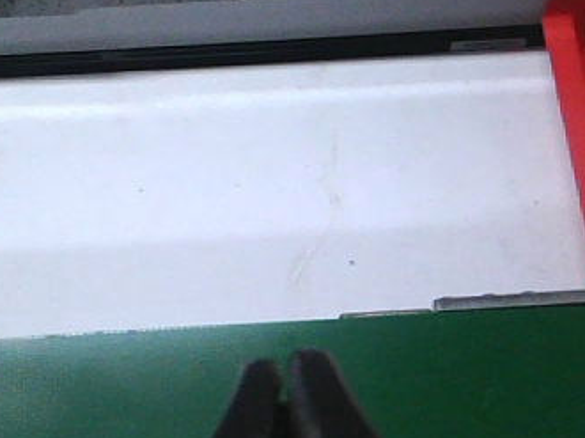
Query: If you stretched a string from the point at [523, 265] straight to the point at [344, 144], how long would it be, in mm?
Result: 103
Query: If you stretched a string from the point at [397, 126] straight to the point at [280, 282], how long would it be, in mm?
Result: 101
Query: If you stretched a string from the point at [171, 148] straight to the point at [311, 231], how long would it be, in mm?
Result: 87
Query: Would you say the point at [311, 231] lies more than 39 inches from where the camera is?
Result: No.
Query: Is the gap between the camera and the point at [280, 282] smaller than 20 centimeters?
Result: No.
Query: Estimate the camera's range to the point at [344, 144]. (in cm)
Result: 42.7
